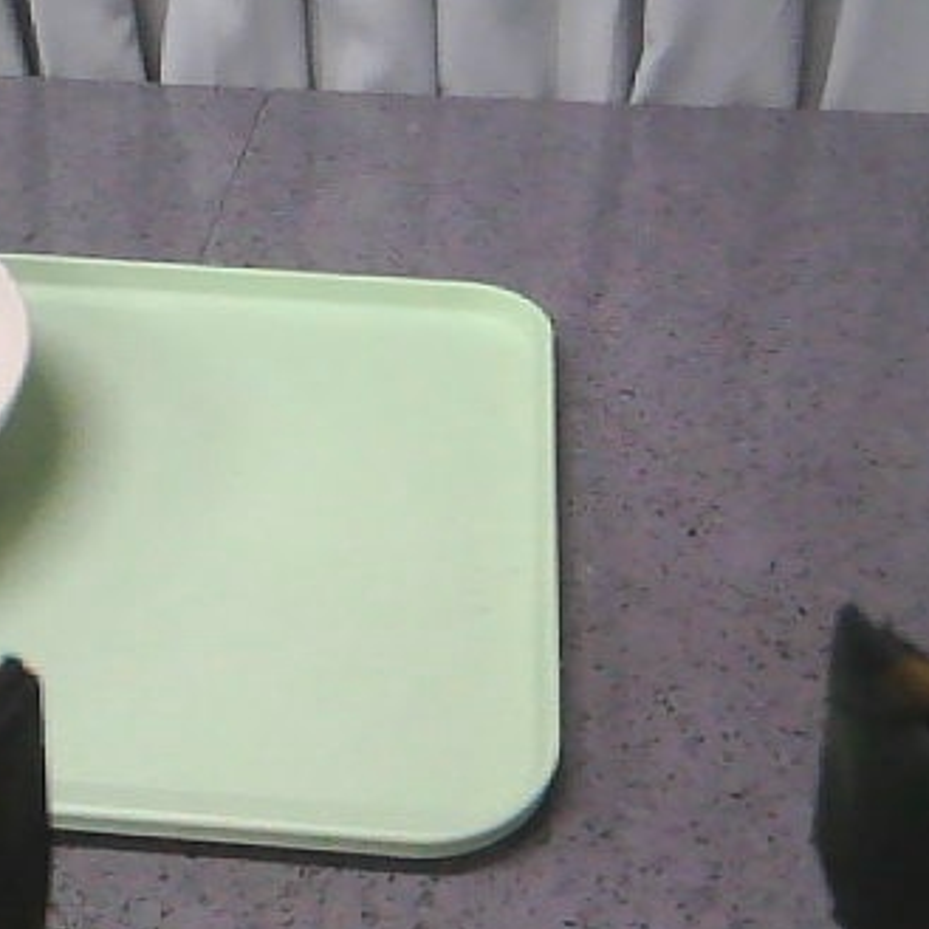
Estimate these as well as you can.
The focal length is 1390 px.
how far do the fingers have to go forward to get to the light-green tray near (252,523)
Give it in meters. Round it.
0.29 m
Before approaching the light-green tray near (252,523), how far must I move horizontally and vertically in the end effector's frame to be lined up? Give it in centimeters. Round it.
5 cm left, then 12 cm down
